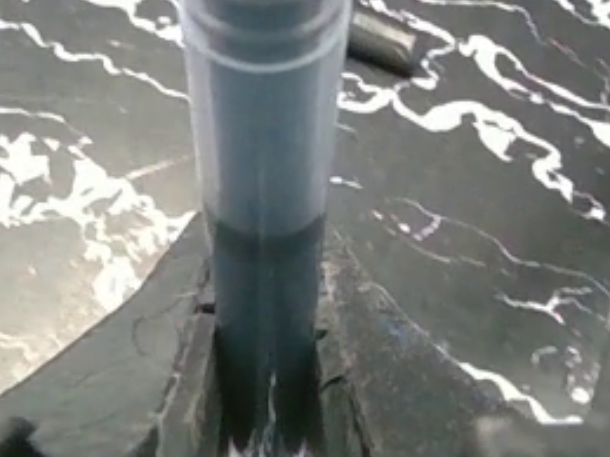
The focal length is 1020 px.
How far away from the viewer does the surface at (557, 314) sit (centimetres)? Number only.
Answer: 47.2
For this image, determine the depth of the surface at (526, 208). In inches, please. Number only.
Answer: 19.3
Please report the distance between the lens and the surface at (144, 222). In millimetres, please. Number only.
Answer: 454
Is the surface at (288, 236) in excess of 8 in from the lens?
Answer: no
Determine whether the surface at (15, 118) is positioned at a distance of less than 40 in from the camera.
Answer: yes
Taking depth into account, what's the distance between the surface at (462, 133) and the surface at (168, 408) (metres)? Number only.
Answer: 0.430
